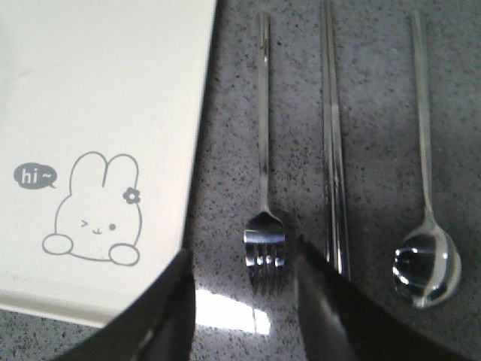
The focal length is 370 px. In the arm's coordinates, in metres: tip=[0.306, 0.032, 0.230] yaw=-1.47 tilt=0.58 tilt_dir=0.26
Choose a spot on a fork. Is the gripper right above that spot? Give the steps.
Fork: at (264, 235)
Where the gripper would land: (265, 263)
Offset right in the picture ≈ 0.001 m
Offset up in the picture ≈ 0.017 m
Picture right, in the arm's axes = (cos(yaw), sin(yaw)) = (cos(-1.47), sin(-1.47)) = (0.101, -0.995)
Picture up, in the arm's axes = (-sin(yaw), cos(yaw)) = (0.995, 0.101)
Move = offset right × picture right + offset up × picture up = 0.001 × (0.101, -0.995) + 0.017 × (0.995, 0.101) = (0.017, 0.001) m
Target = tip + move = (0.306, 0.032) + (0.017, 0.001) = (0.323, 0.033) m
Distance to move = √(0.017² + 0.001²) = 0.017 m
Lined up (within 0.02 m)? 0.017 < 0.02, so yes
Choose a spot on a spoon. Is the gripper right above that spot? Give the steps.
Spoon: at (426, 270)
Where the gripper would land: (265, 263)
Offset right in the picture ≈ 0.092 m
Offset up in the picture ≈ -0.005 m
Picture right, in the arm's axes = (cos(yaw), sin(yaw)) = (cos(-1.47), sin(-1.47)) = (0.101, -0.995)
Picture up, in the arm's axes = (-sin(yaw), cos(yaw)) = (0.995, 0.101)
Move = offset right × picture right + offset up × picture up = 0.092 × (0.101, -0.995) + (-0.005) × (0.995, 0.101) = (0.004, -0.092) m
Target = tip + move = (0.306, 0.032) + (0.004, -0.092) = (0.310, -0.060) m
Distance to move = √(0.004² + (-0.092)²) = 0.092 m
Lined up (within 0.02 m)? 0.092 ≥ 0.02, so no
